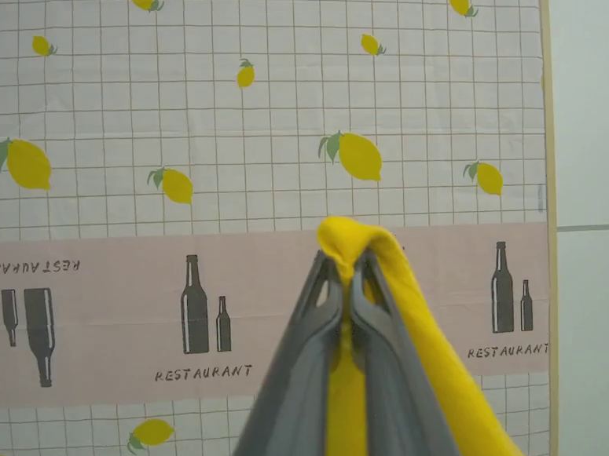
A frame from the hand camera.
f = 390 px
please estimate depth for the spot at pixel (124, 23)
~683 mm.
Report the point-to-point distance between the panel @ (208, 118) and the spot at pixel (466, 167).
~487 mm.
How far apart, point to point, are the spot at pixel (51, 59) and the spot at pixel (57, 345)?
~498 mm.
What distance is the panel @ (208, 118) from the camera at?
~691 mm.
